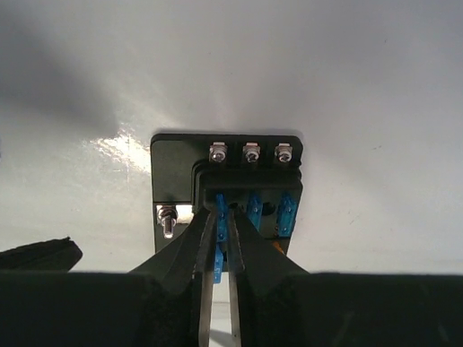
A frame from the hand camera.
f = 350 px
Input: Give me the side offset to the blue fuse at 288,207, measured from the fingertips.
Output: 3.1cm right.
